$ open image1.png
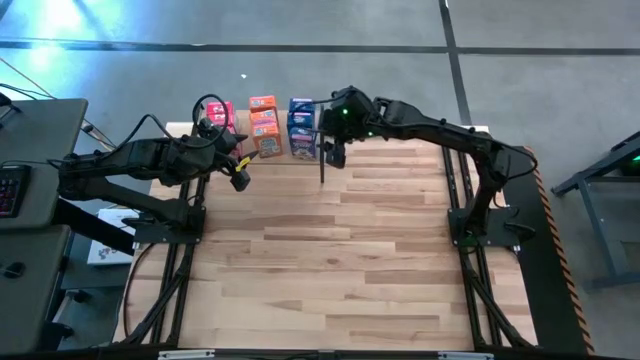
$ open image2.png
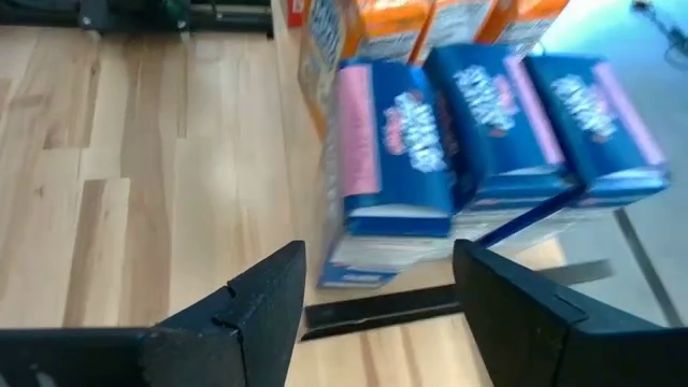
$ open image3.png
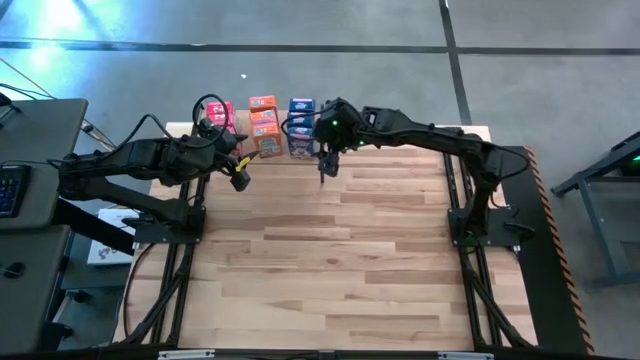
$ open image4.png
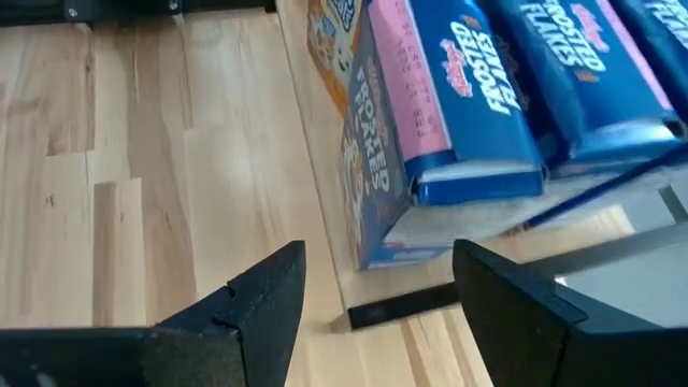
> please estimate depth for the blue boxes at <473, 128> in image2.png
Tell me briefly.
It's 135mm away.
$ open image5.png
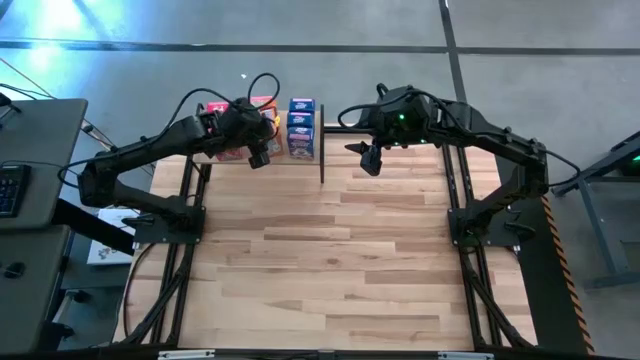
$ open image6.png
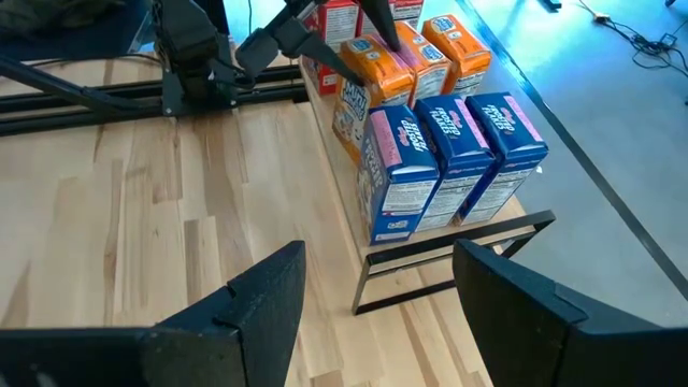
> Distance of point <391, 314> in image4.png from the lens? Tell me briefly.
The depth is 160mm.
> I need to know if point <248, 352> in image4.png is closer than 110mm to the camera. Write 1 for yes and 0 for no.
1
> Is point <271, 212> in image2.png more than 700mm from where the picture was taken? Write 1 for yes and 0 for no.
0
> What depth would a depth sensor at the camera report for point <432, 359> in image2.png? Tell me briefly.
About 355mm.
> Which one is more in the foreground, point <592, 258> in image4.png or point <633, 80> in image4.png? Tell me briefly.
Point <633, 80> in image4.png, it seems.
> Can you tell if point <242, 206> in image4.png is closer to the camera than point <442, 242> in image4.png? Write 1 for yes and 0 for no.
0
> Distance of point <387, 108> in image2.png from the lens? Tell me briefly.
Roughly 127mm from the viewpoint.
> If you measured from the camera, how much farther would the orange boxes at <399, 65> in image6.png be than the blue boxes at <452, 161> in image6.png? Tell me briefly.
54mm.
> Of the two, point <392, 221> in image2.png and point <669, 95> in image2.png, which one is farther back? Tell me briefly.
Point <669, 95> in image2.png, it's more distant.
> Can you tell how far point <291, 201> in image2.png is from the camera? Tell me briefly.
Close to 246mm.
